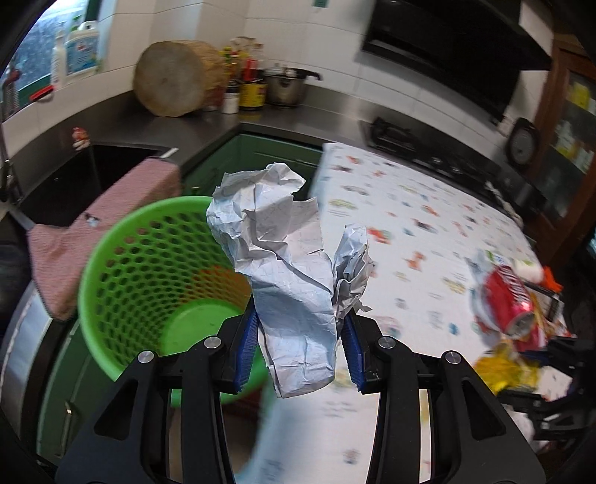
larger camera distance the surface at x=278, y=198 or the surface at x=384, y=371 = The surface at x=278, y=198
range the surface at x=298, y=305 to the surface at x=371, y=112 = 1.23 m
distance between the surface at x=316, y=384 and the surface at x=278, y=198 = 0.08 m
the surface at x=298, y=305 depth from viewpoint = 0.08 m
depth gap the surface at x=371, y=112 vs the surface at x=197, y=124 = 0.41 m
